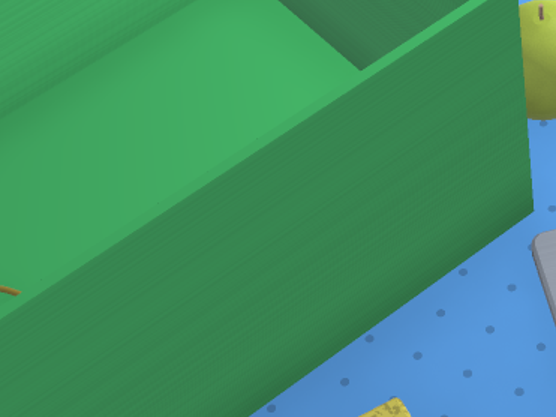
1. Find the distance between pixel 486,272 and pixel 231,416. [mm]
Around 159mm, point to point.
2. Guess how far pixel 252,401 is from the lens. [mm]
Looks like 637mm.
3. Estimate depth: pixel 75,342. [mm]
532mm or so.
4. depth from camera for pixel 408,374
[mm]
Pixel 408,374 sits about 638mm away.
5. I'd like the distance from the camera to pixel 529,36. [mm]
About 683mm from the camera.
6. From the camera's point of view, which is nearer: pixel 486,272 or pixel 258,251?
It looks like pixel 258,251 is nearer.
